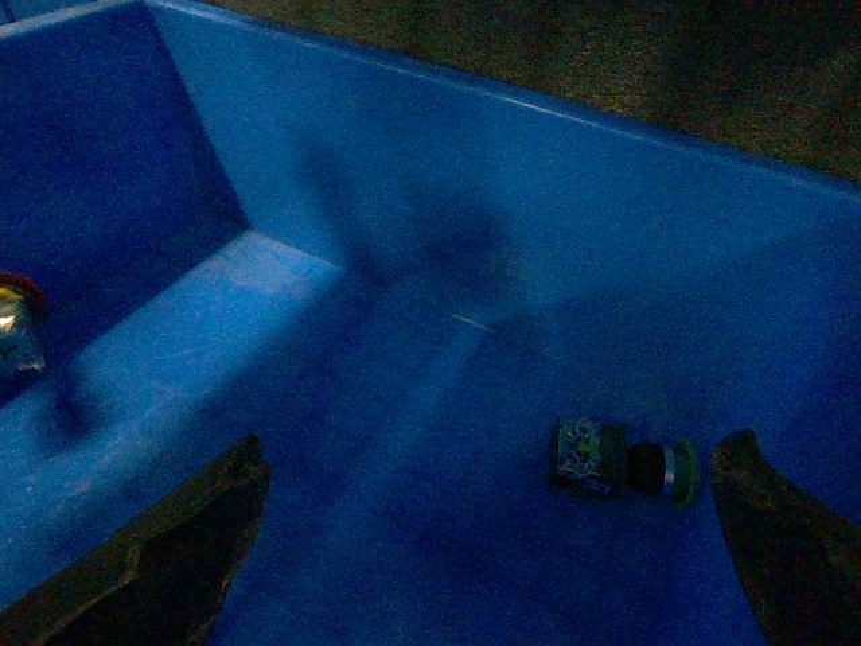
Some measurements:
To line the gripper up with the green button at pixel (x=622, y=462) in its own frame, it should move 9 cm to the right and 13 cm down.
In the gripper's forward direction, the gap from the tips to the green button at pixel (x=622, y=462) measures 14 cm.
